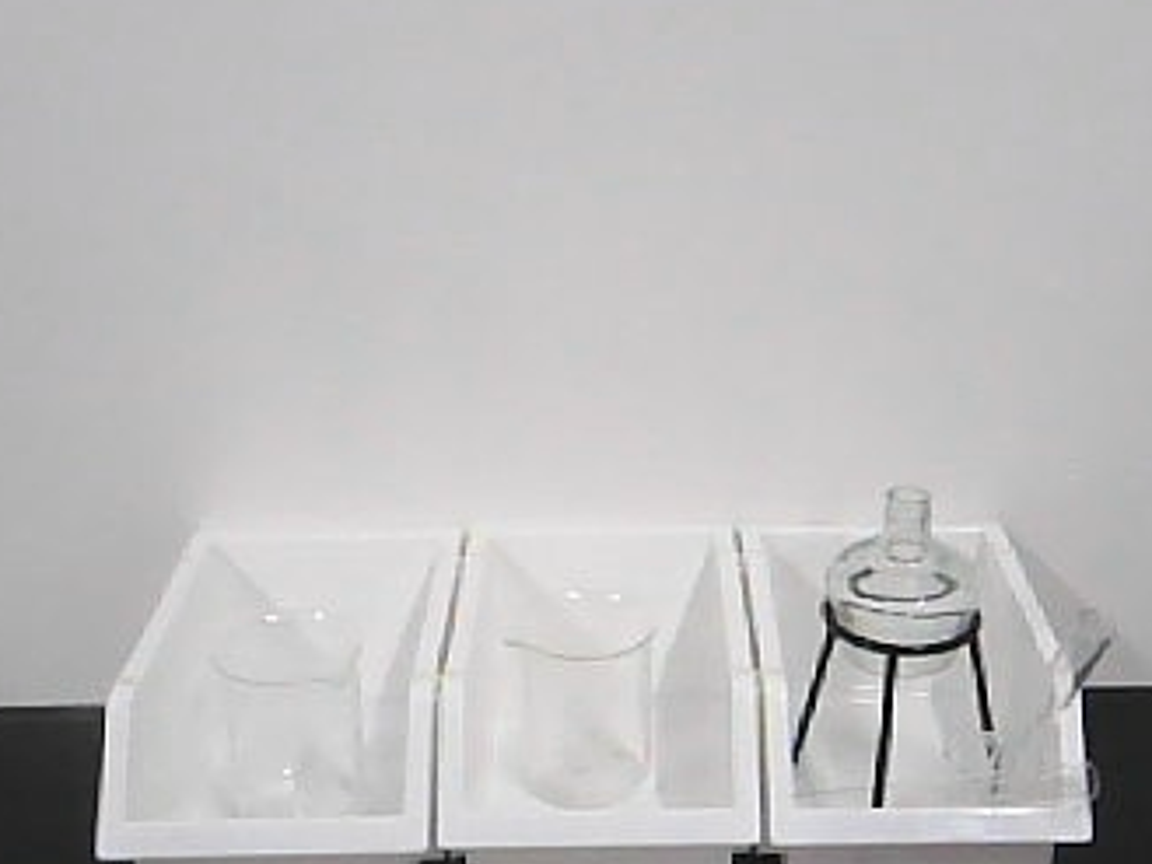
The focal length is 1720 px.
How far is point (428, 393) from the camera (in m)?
0.97
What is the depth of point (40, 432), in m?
0.97
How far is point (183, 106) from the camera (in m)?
0.90
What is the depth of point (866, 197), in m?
0.93
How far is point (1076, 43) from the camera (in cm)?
90.1
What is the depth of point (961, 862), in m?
0.84
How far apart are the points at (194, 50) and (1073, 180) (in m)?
0.47
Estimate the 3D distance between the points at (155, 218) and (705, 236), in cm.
29.5
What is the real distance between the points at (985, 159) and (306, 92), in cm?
36.0
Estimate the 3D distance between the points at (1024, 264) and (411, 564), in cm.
38.3
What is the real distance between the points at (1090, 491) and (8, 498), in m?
0.62
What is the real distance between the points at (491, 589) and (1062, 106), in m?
0.41
